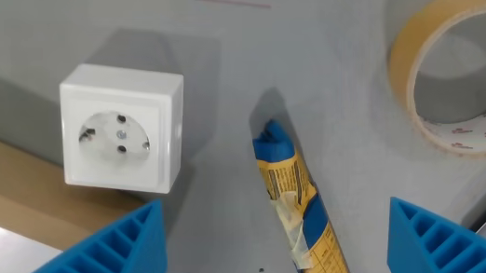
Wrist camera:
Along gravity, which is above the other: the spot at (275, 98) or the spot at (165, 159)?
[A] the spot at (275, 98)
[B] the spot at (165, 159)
B
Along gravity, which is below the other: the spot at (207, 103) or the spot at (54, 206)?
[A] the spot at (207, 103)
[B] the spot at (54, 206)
A
